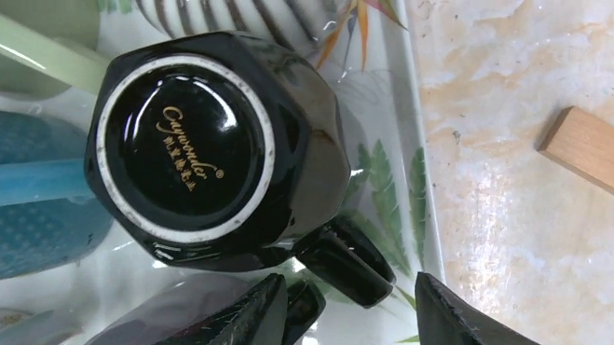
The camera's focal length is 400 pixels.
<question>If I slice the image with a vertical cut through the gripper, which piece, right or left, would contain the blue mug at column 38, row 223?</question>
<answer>Left.</answer>
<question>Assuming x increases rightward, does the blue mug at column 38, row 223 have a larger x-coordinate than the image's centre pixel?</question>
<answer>No.</answer>
